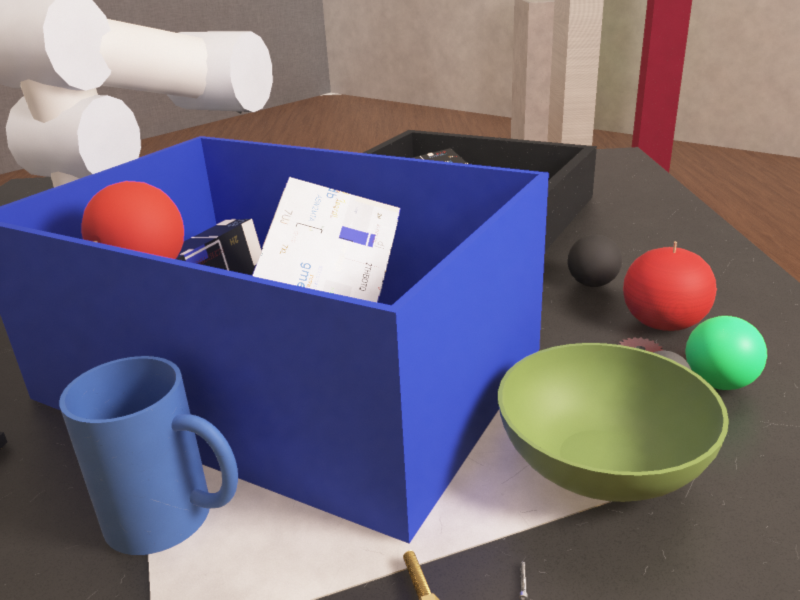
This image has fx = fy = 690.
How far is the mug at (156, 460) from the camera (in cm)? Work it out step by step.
True size ≈ 12.6 cm
Edges: (122, 359), (183, 540)
Size in the image = √((183 - 122)² + (540 - 359)²) = 191 px
Distance from the camera = focal length · true size / size in the image = 690 · 12.6 / 191 = 45.5 cm
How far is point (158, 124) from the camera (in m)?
4.040
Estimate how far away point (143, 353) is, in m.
0.499
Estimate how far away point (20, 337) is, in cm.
57.6
